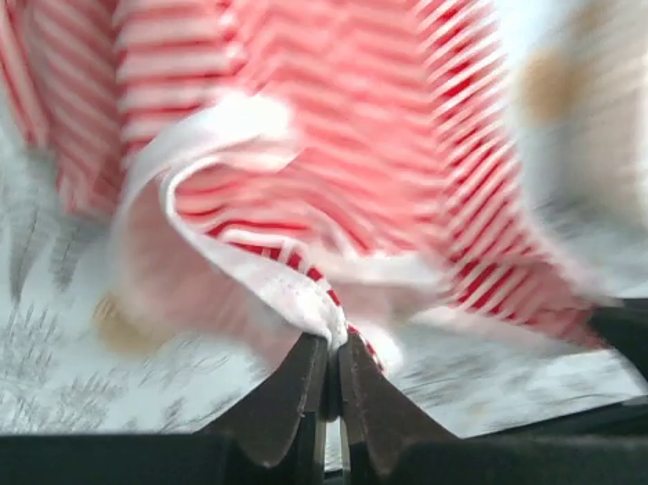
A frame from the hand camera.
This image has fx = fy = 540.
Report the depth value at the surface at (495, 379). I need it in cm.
39.0 cm
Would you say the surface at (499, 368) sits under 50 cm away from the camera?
yep
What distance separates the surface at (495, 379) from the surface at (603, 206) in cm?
14.5 cm
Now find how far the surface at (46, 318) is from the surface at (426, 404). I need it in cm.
25.1 cm
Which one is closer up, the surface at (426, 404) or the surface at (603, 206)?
the surface at (603, 206)
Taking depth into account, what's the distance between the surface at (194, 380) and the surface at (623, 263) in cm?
28.5 cm
